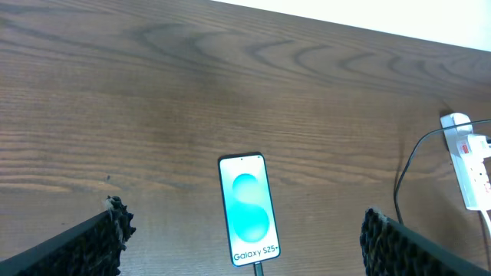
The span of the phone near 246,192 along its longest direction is 15.8cm.
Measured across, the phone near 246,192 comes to 7.3cm.
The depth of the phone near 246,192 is 38.0cm.
